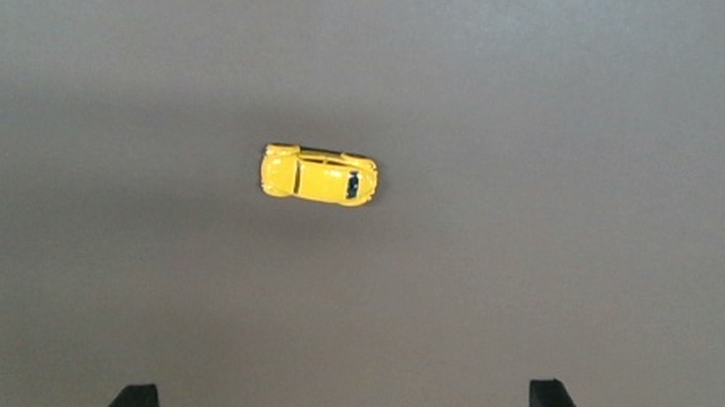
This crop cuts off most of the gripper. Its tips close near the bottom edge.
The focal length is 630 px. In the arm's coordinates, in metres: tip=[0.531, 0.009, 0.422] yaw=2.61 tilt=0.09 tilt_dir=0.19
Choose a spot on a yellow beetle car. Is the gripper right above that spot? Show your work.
Yellow beetle car: at (304, 172)
Where the gripper would land: (401, 148)
Error right in the image ≈ -0.084 m
Error up in the image ≈ -0.015 m
Image right, in the arm's axes = (cos(yaw), sin(yaw)) = (cos(2.61), sin(2.61)) = (-0.862, 0.507)
Image up, in the arm's axes = (-sin(yaw), cos(yaw)) = (-0.507, -0.862)
Move = error right × image right + error up × image up = -0.084 × (-0.862, 0.507) + (-0.015) × (-0.507, -0.862) = (0.080, -0.030) m
Goal = tip + move = (0.531, 0.009) + (0.080, -0.030) = (0.611, -0.021) m
Length of the move = √(0.080² + (-0.030)²) = 0.085 m
Lined up (within 0.02 m)? 0.085 ≥ 0.02, so no
